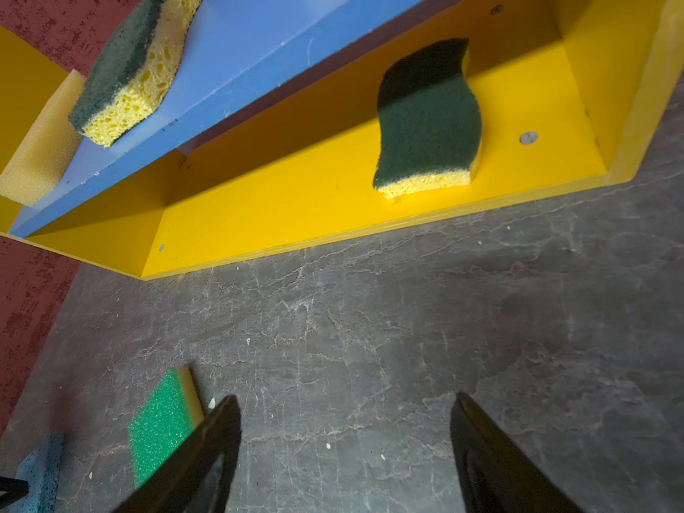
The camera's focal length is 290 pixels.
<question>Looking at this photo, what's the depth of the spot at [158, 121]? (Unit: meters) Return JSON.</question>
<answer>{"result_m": 0.154}</answer>
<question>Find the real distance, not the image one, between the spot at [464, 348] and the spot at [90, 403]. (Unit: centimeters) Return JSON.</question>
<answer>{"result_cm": 45.5}</answer>
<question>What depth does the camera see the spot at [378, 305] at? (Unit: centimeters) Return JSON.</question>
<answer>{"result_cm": 20.8}</answer>
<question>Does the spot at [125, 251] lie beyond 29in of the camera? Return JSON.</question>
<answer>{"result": false}</answer>
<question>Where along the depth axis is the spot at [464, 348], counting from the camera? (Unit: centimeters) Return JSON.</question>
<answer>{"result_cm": 17.0}</answer>
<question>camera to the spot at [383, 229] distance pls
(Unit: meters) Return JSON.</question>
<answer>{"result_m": 0.223}</answer>
